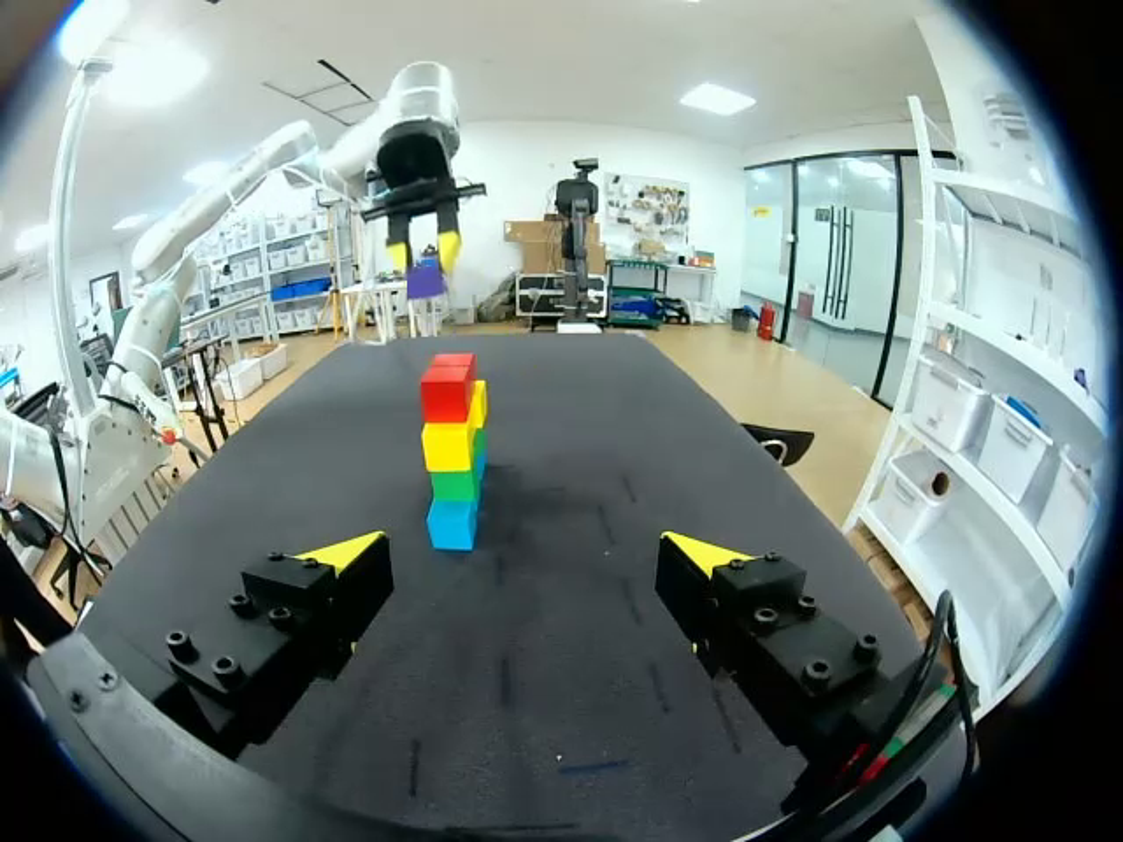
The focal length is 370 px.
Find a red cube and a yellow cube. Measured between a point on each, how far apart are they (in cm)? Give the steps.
Red cube: pixel (446, 385), depth ≈ 23.5 cm
Yellow cube: pixel (446, 442), depth ≈ 24.2 cm
Offset in the image plane ≈ 3.8 cm
Depth offset = 24.2 − 23.5 = 0.7 cm
Straight-line distance = √(offset in the image plane² + depth offset²) = √(3.8² + 0.7²) = 3.9 cm
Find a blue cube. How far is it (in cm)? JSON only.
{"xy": [450, 518], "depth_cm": 24.7}
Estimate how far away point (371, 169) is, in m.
0.345
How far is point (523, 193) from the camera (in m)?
3.912
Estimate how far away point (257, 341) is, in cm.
381.3
